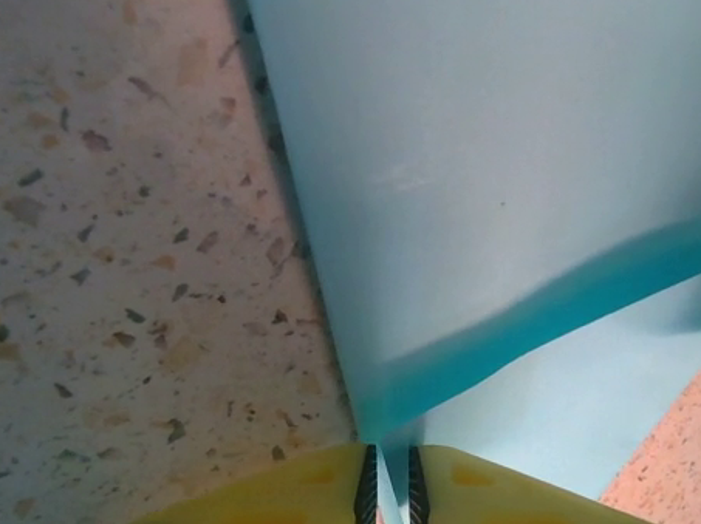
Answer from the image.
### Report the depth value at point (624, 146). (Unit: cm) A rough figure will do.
10 centimetres.

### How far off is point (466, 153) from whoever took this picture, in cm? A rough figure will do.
9 centimetres.

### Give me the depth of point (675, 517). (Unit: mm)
174 millimetres.

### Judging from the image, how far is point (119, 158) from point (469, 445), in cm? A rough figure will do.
8 centimetres.

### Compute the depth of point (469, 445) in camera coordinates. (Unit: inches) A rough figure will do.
4 inches.

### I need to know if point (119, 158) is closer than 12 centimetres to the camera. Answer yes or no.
Yes.

